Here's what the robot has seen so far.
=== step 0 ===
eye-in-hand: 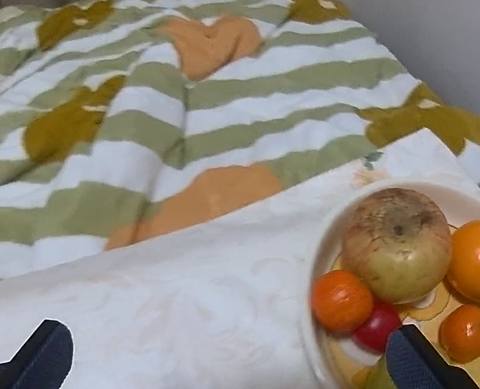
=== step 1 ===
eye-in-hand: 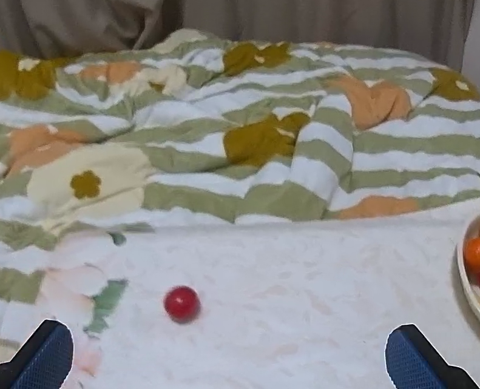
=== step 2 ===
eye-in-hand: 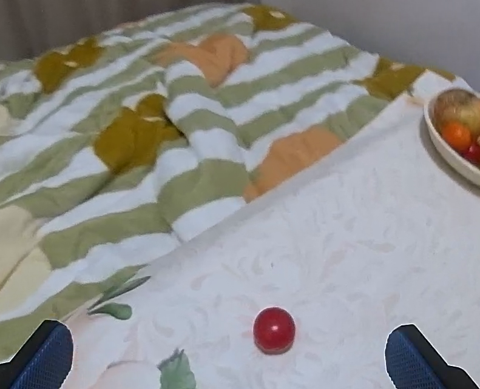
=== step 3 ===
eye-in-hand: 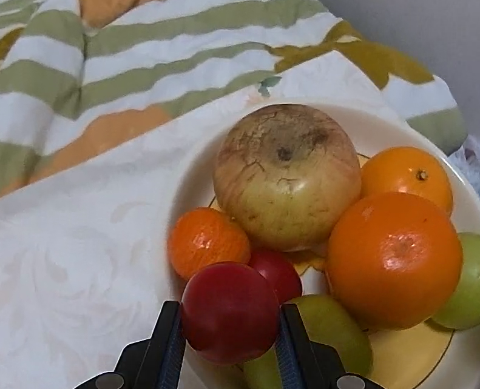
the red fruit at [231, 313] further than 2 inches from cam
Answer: yes
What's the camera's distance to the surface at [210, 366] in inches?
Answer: The camera is 5.5 inches from the surface at [210, 366].
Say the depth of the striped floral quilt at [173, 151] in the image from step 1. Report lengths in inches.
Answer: The camera is 31.1 inches from the striped floral quilt at [173, 151] in the image from step 1.
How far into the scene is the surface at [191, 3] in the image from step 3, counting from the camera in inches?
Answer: The depth is 25.3 inches.
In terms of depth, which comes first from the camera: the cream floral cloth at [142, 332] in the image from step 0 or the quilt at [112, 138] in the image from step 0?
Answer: Looks like the cream floral cloth.
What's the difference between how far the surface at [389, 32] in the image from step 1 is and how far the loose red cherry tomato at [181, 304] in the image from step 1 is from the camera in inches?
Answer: 39.8 inches, approximately.
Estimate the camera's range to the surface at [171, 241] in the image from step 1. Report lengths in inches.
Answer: It's about 16.1 inches away.
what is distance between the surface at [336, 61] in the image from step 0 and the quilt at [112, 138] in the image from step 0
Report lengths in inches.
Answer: My estimate is 18.8 inches.
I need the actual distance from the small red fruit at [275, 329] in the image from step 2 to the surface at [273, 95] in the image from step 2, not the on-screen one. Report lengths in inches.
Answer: About 26.2 inches apart.
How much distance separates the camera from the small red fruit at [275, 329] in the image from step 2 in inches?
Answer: The depth is 9.9 inches.
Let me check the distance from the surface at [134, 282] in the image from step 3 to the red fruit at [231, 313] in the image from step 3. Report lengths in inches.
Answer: Around 3.9 inches, point to point.
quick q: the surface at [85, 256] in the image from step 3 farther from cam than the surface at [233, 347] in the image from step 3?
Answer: yes
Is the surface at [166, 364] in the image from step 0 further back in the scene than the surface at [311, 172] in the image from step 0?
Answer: no
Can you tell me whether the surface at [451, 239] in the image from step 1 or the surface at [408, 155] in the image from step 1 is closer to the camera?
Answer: The surface at [451, 239] in the image from step 1.
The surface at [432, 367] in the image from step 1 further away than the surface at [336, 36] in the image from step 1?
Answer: no
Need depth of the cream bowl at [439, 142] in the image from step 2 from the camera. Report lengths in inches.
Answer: Estimated at 15.3 inches.
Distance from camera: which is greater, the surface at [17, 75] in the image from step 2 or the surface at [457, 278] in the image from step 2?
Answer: I think the surface at [17, 75] in the image from step 2.
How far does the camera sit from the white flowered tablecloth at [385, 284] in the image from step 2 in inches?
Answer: 11.8 inches from the camera.
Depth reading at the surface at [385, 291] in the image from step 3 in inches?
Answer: The depth is 5.0 inches.
